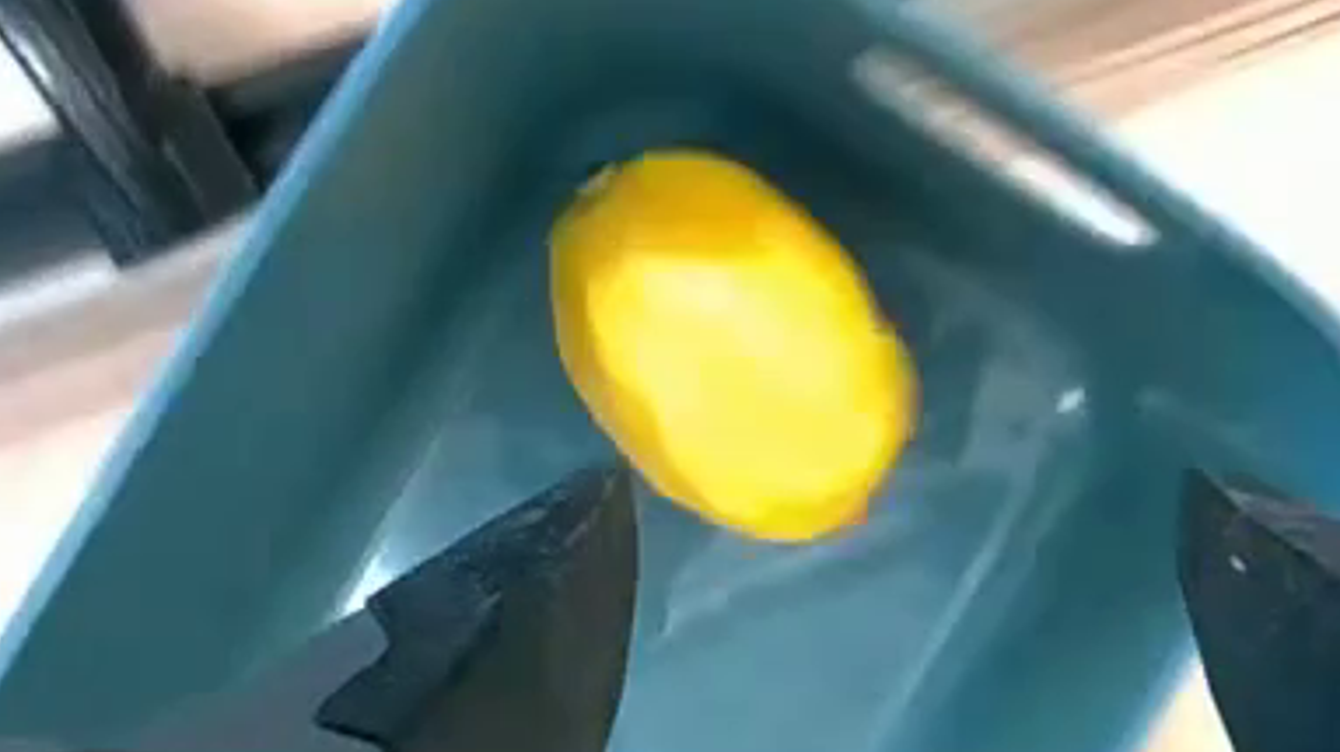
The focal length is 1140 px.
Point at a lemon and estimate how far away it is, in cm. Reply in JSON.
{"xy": [736, 369], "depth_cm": 16.8}
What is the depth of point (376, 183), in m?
0.148
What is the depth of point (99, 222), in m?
0.189
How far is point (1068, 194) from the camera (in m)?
0.162
